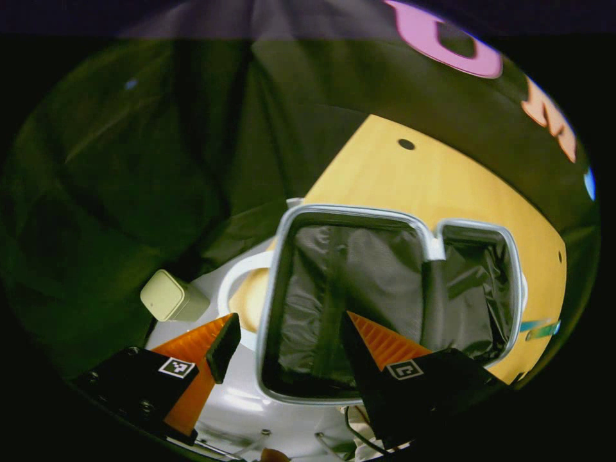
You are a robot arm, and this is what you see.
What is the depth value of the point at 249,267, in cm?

~26.1 cm

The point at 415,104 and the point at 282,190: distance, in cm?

~76.4 cm

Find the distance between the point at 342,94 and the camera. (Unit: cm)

~53.3 cm

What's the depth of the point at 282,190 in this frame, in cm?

~101.9 cm

